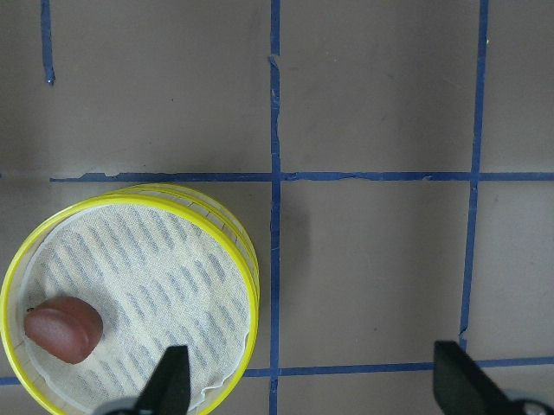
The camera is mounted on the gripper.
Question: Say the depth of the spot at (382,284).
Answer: Around 48.3 centimetres.

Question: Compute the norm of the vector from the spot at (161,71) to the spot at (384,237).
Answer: Around 31.3 centimetres.

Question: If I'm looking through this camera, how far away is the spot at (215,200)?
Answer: Around 45.4 centimetres.

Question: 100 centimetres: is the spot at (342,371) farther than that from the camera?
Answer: No.

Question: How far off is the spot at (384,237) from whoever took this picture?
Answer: Around 47.5 centimetres.

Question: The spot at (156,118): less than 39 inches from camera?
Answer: Yes.

